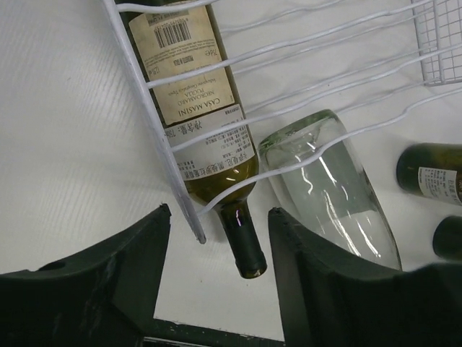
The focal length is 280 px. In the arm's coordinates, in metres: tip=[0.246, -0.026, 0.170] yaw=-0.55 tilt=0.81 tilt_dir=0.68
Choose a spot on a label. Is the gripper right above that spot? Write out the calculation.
Label: pixel (175, 43)
Where the gripper would land: (189, 186)
Gap right in the picture ~ -0.011 m
Gap up in the picture ~ 0.106 m
Picture right, in the arm's axes = (cos(yaw), sin(yaw)) = (cos(-0.55), sin(-0.55)) = (0.853, -0.523)
Picture up, in the arm's axes = (-sin(yaw), cos(yaw)) = (0.523, 0.853)
Move = gap right * picture right + gap up * picture up = -0.011 * (0.853, -0.523) + 0.106 * (0.523, 0.853) = (0.046, 0.096) m
Goal = tip + move = (0.246, -0.026) + (0.046, 0.096) = (0.292, 0.070) m
Distance to move = sqrt(0.046**2 + 0.096**2) = 0.106 m
Lined up (within 0.02 m)? 0.106 >= 0.02, so no
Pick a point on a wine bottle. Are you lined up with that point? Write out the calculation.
Wine bottle: pixel (448, 233)
Where the gripper would land: (189, 186)
Gap right in the picture ~ 0.397 m
Gap up in the picture ~ -0.100 m
Picture right, in the arm's axes = (cos(yaw), sin(yaw)) = (cos(-0.55), sin(-0.55)) = (0.853, -0.523)
Picture up, in the arm's axes = (-sin(yaw), cos(yaw)) = (0.523, 0.853)
Move = gap right * picture right + gap up * picture up = 0.397 * (0.853, -0.523) + (-0.100) * (0.523, 0.853) = (0.286, -0.293) m
Goal = tip + move = (0.246, -0.026) + (0.286, -0.293) = (0.532, -0.319) m
Distance to move = sqrt(0.286**2 + (-0.293)**2) = 0.409 m
Lined up (within 0.02 m)? 0.409 >= 0.02, so no
